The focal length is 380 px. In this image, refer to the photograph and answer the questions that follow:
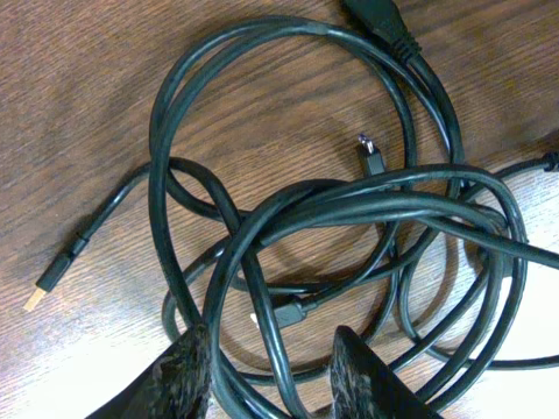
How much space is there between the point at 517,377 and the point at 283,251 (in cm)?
17.3

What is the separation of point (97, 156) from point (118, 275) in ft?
0.201

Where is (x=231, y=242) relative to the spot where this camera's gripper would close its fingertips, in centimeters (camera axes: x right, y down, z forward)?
(-1.3, -2.4, 1.5)

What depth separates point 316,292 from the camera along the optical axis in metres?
0.200

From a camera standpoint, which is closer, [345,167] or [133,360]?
[345,167]

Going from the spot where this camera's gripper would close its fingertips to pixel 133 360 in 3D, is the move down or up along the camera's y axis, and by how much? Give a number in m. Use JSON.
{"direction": "down", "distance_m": 0.050}

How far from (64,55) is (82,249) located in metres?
0.089

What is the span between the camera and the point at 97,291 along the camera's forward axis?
195 millimetres

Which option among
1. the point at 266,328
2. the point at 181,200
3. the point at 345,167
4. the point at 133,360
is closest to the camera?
the point at 266,328

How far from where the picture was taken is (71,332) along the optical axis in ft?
0.657

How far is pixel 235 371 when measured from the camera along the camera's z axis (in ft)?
0.396

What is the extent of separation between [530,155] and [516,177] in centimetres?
1.3

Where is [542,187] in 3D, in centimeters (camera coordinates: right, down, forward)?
(14.0, -1.1, 20.0)

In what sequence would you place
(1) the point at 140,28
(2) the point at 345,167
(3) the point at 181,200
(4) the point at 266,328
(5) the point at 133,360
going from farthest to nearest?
(5) the point at 133,360 > (2) the point at 345,167 > (1) the point at 140,28 > (3) the point at 181,200 > (4) the point at 266,328

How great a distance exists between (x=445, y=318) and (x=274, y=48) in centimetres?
16.7

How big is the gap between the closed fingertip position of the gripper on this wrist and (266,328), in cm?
1.8

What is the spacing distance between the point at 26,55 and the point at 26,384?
0.173 metres

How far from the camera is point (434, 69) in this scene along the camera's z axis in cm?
17.8

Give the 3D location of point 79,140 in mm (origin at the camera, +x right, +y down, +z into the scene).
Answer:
(-92, -32, 173)

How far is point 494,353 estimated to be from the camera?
171 millimetres

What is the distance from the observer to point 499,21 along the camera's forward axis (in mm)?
174

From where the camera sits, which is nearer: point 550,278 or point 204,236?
point 204,236

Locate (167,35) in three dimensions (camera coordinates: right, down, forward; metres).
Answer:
(-0.049, -0.076, 0.164)

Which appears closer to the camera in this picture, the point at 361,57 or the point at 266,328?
the point at 266,328

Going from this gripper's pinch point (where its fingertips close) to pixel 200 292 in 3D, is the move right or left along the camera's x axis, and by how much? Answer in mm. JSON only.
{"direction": "left", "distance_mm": 41}

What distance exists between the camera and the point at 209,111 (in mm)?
174

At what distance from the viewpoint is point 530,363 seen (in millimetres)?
225
